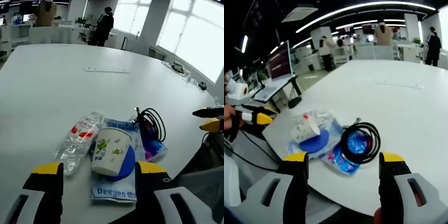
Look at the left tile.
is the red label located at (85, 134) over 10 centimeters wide No.
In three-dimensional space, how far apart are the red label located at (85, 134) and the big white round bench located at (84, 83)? Somewhere around 291 millimeters.
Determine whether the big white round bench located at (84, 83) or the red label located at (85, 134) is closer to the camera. The closer one is the red label.
